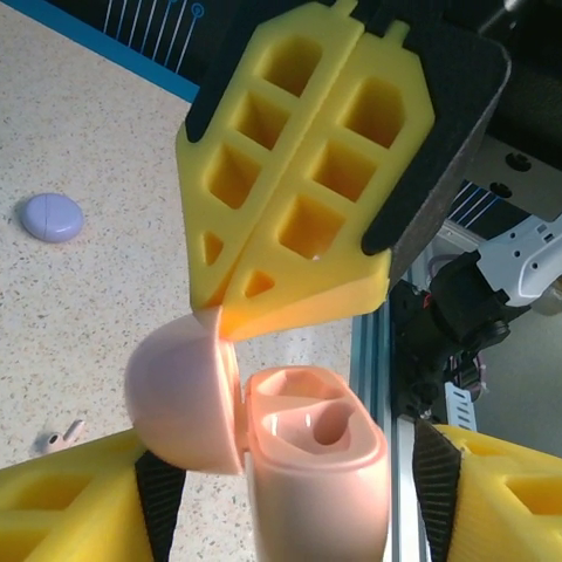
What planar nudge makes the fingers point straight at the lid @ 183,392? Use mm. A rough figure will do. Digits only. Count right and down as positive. -18, -26
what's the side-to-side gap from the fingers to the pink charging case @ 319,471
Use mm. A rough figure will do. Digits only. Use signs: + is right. 3
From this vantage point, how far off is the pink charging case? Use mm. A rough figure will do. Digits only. 68
